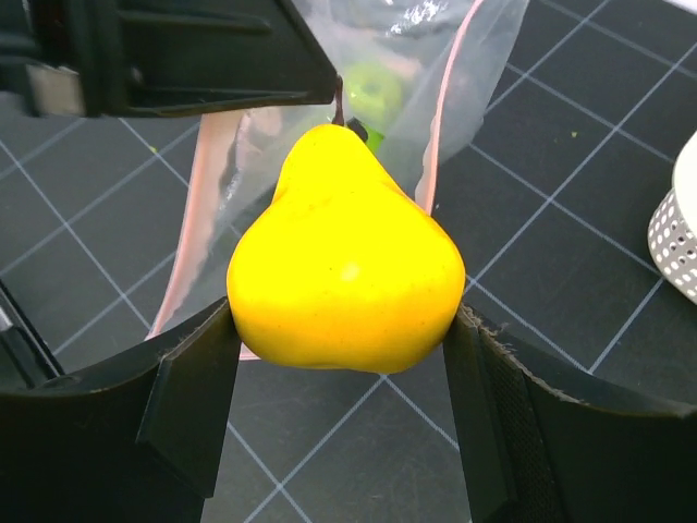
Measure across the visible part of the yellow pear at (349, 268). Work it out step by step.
Physical size ≈ 6.6 cm
Edge pixels: (259, 217), (448, 325)
Size in the image = √((448 − 259)² + (325 − 217)²) = 218 px
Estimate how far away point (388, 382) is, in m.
0.326
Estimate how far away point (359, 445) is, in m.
0.310
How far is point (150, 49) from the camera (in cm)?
11.0
